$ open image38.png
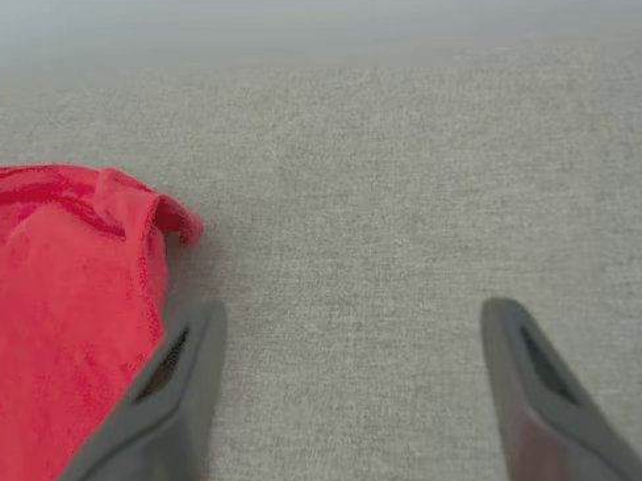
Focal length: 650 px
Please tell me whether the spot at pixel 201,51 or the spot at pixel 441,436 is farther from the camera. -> the spot at pixel 201,51
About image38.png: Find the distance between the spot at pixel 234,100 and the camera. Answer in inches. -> ~12.6 inches
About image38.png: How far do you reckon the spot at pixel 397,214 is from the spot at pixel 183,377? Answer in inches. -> ~6.7 inches
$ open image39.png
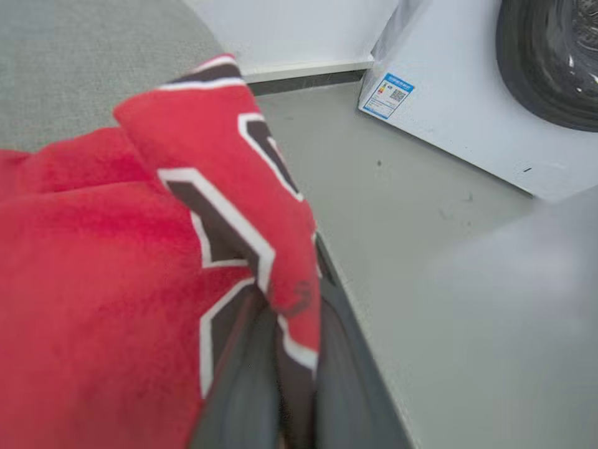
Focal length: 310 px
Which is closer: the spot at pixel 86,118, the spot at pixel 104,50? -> the spot at pixel 86,118
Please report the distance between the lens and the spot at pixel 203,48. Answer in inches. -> ~8.8 inches
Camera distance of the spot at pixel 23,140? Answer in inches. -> ~5.8 inches
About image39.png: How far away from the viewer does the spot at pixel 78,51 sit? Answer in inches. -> ~7.2 inches
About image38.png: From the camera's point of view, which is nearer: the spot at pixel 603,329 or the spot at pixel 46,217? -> the spot at pixel 603,329
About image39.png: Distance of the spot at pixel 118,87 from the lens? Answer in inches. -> ~7.1 inches
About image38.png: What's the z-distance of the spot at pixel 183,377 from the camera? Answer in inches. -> ~3.5 inches
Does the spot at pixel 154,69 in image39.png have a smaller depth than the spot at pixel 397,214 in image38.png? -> yes
